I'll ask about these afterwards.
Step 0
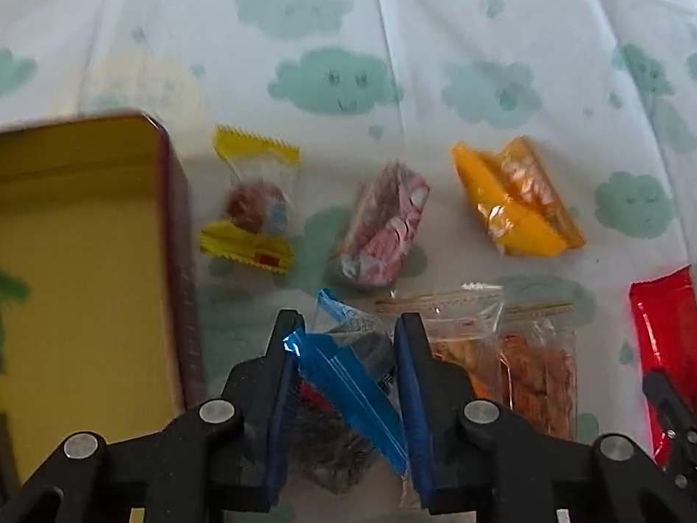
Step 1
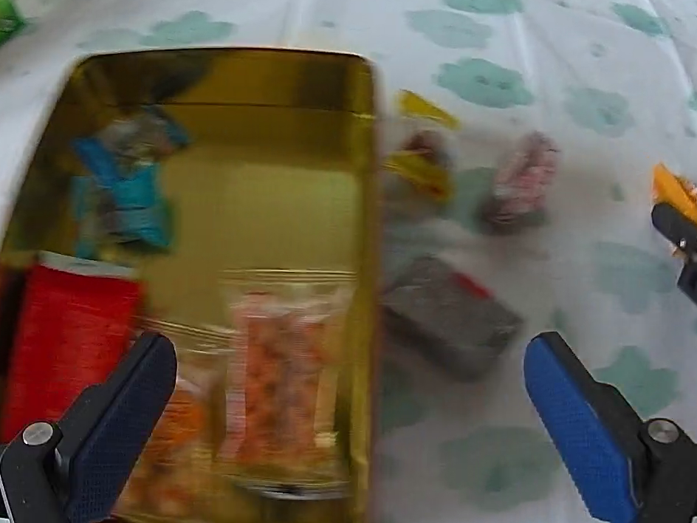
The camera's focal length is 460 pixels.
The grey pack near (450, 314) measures 0.04 m across.
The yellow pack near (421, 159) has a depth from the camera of 0.24 m.
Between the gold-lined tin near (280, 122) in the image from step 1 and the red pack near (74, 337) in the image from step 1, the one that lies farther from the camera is the gold-lined tin.
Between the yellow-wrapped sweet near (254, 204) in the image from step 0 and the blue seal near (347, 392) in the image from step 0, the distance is 0.10 m.
